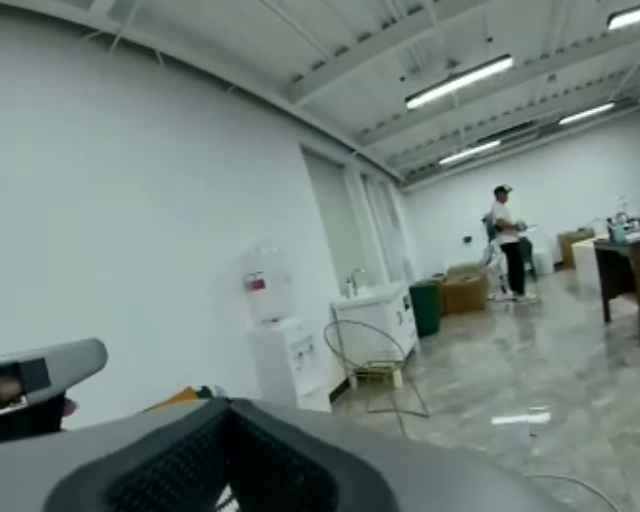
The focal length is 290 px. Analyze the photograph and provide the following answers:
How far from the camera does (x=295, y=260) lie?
7.693 feet

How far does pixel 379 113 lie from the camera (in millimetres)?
3729

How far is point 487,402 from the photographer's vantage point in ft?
5.94

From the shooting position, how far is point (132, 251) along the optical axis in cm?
116.8

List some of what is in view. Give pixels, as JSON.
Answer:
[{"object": "person", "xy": [509, 237]}]

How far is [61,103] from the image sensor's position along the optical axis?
37.68 inches

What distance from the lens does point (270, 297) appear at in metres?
1.68

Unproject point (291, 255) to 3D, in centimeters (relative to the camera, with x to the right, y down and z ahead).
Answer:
(-21.7, -0.9, 232.0)

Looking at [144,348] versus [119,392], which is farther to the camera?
[144,348]

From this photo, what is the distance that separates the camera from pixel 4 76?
710 millimetres

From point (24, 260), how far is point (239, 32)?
2041 millimetres

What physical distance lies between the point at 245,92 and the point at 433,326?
3.31 meters

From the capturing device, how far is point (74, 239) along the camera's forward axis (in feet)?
3.07

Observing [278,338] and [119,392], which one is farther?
[278,338]

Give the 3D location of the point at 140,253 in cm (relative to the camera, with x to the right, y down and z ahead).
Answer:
(-83.2, -1.6, 120.3)

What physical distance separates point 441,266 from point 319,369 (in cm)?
403.8

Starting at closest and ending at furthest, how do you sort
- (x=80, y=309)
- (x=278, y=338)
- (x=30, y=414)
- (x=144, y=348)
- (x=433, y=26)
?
(x=30, y=414) → (x=80, y=309) → (x=144, y=348) → (x=278, y=338) → (x=433, y=26)

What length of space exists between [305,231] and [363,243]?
165.9cm
